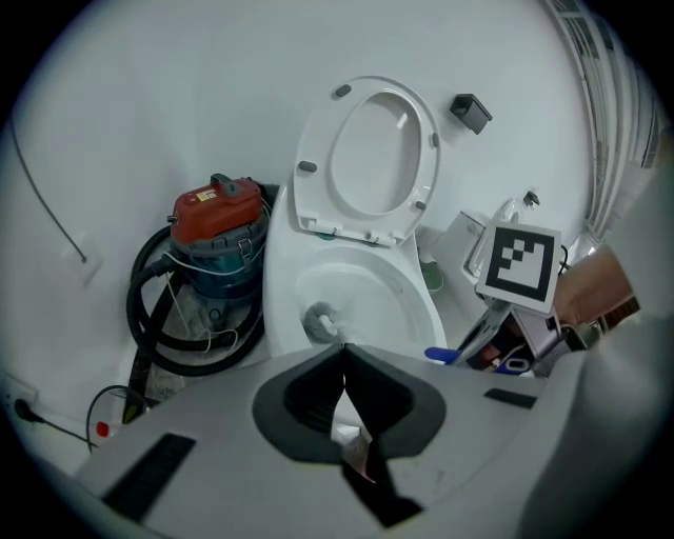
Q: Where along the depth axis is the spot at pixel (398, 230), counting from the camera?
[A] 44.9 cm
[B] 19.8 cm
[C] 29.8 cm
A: [A] 44.9 cm
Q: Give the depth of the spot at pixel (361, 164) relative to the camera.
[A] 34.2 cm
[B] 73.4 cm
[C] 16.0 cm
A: [A] 34.2 cm
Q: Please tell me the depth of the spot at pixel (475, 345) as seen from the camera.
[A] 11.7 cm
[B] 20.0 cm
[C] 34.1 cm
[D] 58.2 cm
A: [A] 11.7 cm
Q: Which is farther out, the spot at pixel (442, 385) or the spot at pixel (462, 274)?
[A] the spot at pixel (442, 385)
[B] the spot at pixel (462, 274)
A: [B] the spot at pixel (462, 274)
